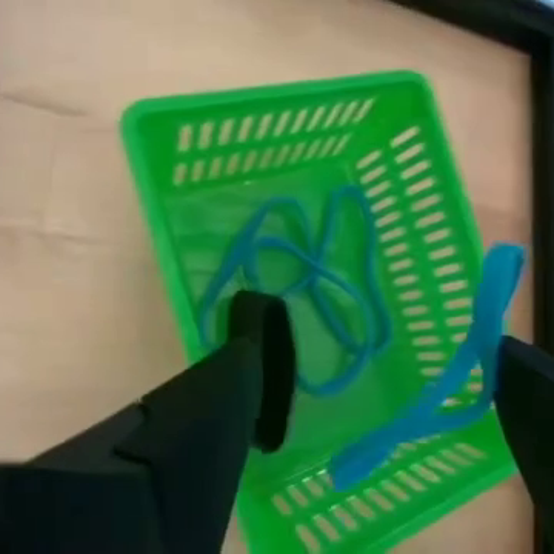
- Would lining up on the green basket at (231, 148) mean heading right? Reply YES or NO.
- NO
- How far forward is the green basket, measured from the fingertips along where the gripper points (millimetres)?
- Approximately 91 mm
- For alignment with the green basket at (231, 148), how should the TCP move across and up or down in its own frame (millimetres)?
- Left by 48 mm, then up by 35 mm
